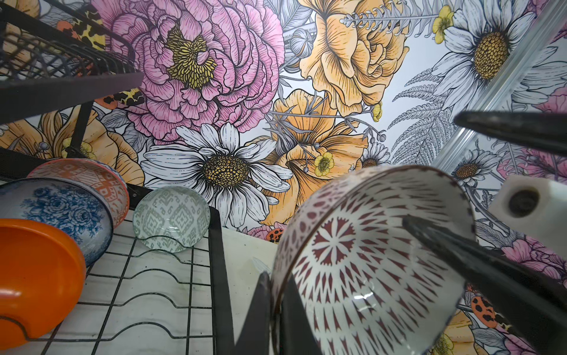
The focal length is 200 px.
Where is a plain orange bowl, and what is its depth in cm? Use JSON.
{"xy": [42, 259], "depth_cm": 18.1}
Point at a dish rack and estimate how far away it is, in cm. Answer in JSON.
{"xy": [154, 303], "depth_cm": 25.8}
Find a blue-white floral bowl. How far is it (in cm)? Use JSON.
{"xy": [58, 202], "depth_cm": 25.2}
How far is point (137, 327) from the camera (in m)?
0.230
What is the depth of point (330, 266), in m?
0.131
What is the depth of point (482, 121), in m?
0.082
